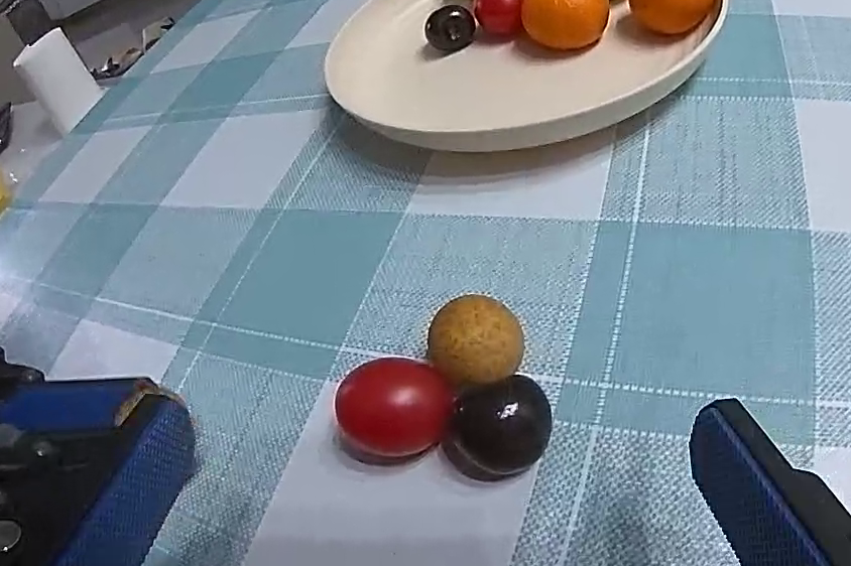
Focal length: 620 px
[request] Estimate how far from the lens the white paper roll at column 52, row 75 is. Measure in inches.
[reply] 24.0 in
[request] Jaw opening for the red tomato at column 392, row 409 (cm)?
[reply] 3.3 cm
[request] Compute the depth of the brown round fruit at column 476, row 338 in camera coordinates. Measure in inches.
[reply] 6.5 in
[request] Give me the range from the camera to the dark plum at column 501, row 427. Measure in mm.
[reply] 148 mm
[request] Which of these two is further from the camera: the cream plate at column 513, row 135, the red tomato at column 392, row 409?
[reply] the cream plate
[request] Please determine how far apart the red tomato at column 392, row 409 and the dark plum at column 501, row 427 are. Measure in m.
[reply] 0.029 m
